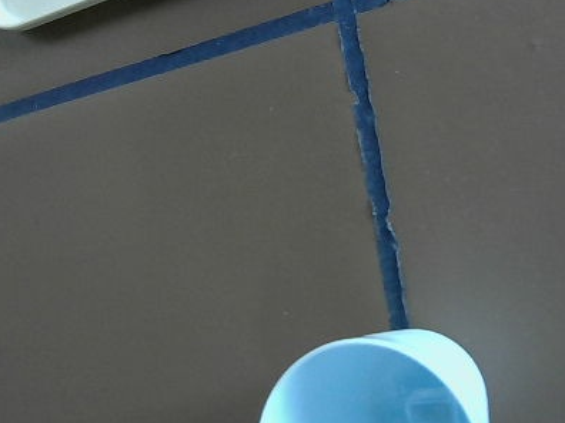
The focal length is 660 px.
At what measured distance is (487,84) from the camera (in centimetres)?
27.8

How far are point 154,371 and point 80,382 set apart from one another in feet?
0.155

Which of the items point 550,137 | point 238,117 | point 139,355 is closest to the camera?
point 550,137

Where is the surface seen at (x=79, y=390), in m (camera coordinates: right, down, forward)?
(-0.107, 0.094, 0.366)

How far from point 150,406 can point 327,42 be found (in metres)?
0.203

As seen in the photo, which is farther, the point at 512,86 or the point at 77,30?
the point at 77,30

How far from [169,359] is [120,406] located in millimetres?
38

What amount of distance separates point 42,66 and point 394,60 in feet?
0.670

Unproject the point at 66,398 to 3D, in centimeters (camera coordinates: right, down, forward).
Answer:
(-11.4, 9.9, 36.9)

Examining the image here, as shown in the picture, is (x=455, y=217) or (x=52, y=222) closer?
(x=455, y=217)

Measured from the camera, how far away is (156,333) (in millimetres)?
346

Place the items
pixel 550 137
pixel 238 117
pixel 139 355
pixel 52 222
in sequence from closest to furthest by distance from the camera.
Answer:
pixel 550 137 → pixel 238 117 → pixel 139 355 → pixel 52 222

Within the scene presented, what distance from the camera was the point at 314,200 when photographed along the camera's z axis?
311mm

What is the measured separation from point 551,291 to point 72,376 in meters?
0.249

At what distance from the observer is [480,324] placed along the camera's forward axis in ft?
0.919

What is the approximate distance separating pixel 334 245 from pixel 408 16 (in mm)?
111

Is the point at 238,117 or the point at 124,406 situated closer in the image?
the point at 238,117

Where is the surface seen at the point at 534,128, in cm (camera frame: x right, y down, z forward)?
(10.6, -3.5, 27.0)

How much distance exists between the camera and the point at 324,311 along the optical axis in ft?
1.013

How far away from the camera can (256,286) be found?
0.323m

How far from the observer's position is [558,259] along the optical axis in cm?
26.7

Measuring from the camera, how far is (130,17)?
353 mm

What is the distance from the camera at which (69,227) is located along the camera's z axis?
369 millimetres
